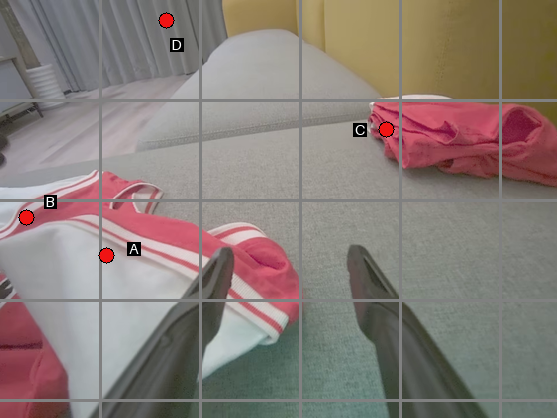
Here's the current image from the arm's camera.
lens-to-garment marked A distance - 0.151 meters
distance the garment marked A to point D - 3.740 meters
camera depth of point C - 0.294 meters
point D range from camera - 3.127 meters
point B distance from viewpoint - 0.243 meters
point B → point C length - 0.340 meters
